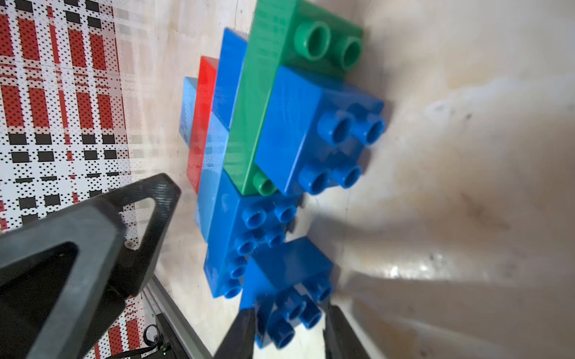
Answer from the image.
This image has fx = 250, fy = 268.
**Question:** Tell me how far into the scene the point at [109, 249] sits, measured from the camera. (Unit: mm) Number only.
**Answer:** 97

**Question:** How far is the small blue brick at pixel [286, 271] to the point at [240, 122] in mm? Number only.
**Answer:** 57

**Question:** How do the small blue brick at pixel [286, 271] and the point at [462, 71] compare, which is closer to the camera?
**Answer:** point at [462, 71]

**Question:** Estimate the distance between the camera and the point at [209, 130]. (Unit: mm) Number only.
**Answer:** 118

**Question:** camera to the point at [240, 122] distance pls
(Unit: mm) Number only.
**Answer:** 95

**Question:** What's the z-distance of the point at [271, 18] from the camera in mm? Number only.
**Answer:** 75

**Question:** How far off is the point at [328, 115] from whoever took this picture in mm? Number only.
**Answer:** 68

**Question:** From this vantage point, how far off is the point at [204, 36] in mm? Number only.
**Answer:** 186

